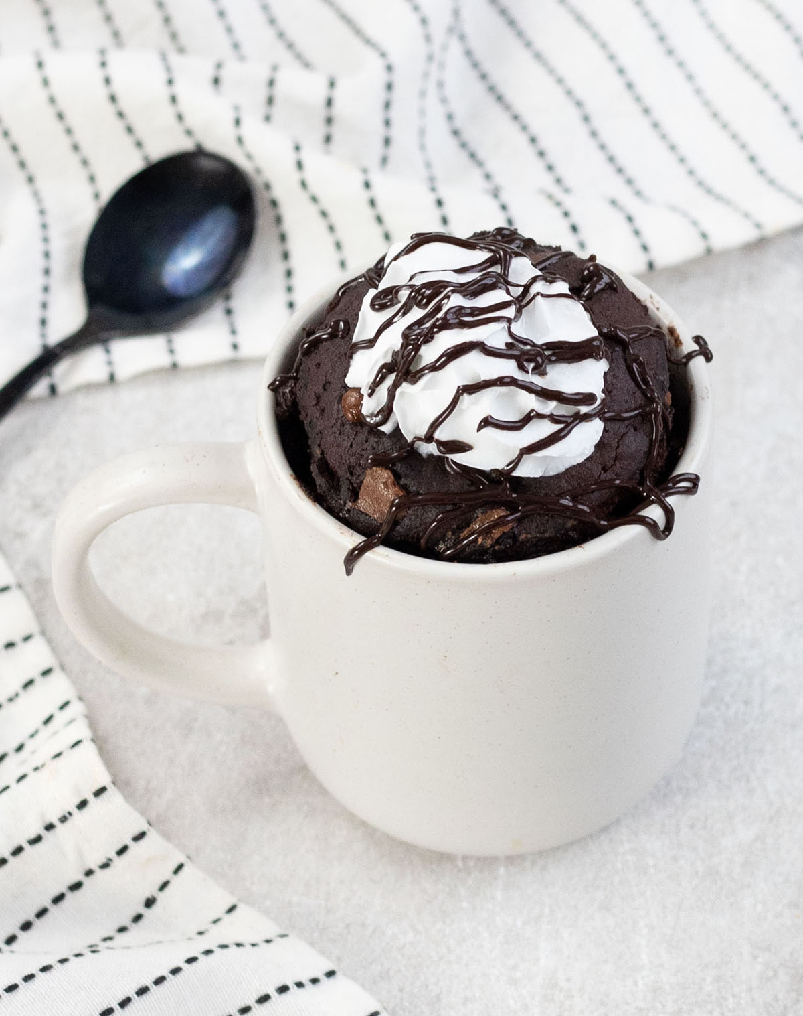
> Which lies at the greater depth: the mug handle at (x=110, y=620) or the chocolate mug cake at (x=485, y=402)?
The mug handle.
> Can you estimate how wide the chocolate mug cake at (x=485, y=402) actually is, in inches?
3.0 in.
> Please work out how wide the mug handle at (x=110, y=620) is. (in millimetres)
43 mm.
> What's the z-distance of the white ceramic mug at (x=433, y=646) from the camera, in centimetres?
33.1 cm.
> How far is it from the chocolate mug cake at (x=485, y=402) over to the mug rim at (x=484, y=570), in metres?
0.030 m.
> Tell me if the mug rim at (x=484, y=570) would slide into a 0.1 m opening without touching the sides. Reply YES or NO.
YES.
